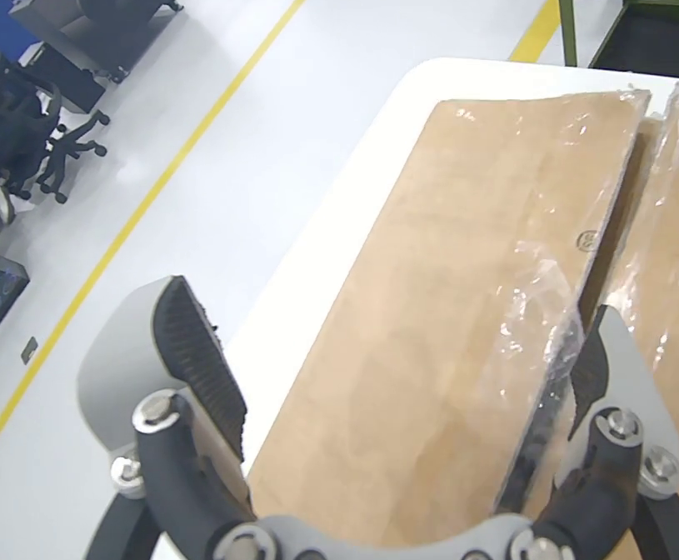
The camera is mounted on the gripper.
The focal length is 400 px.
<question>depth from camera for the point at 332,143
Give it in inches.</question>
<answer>Estimated at 60.9 in.</answer>
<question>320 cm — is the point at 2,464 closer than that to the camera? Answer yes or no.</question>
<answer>yes</answer>
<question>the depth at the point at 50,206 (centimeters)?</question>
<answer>It's about 271.2 cm away.</answer>
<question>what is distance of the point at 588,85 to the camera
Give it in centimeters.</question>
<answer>I'd say 36.9 cm.</answer>
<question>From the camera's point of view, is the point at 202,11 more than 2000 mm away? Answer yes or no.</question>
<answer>yes</answer>
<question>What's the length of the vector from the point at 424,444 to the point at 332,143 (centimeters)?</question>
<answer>Approximately 150.4 cm.</answer>
